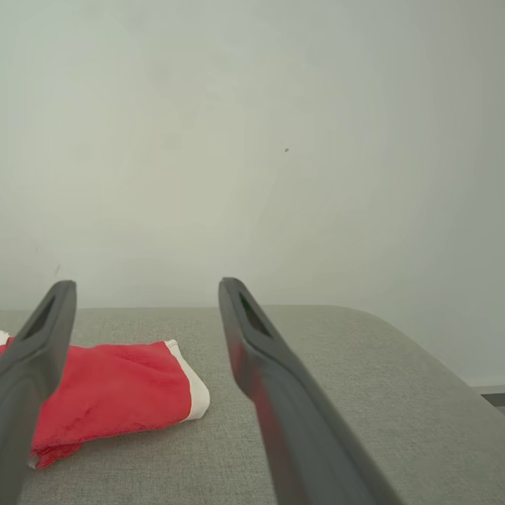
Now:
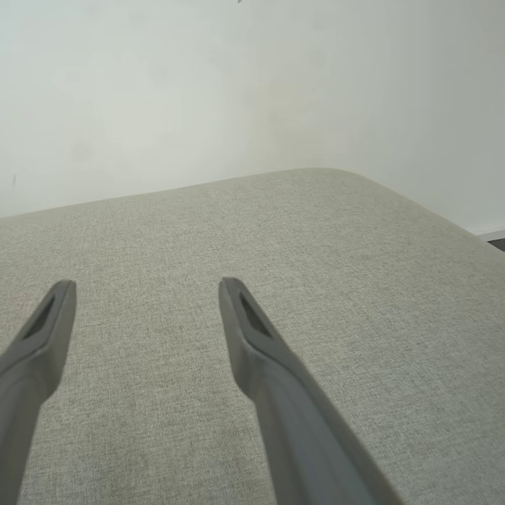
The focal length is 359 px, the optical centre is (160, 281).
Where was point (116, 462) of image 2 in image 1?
out of view
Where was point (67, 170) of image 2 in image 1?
[110, 269]
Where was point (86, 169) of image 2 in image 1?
[127, 271]
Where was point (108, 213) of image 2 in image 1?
[146, 330]
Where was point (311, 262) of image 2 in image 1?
hidden
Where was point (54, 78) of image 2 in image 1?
[115, 192]
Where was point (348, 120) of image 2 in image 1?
[377, 262]
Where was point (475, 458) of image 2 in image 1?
out of view
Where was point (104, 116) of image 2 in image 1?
[152, 229]
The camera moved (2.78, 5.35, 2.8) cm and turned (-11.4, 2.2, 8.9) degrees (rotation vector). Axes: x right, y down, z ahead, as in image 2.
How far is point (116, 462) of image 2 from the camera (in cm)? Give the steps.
Match in image 1: out of view, so can't triangulate
Estimated depth ≈ 17.3 cm
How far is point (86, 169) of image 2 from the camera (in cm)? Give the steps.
Match in image 1: (127, 271)
Lens distortion: small
Corrected for the turn = (127, 271) rotated by (11.4, -2.2, -8.9) degrees = (105, 205)
Shift in y = 205 − 169 = 36 px
Pixels from centre = 205 − 281 = -76 px
Depth = (focal length × move down − pixels from centre × move ahead) / shift = (359 × 5.35 − (-76) × 2.8) / 36 = (1920.65 − (-212.8)) / 36 = 2133.45 / 36 = 59.3 cm
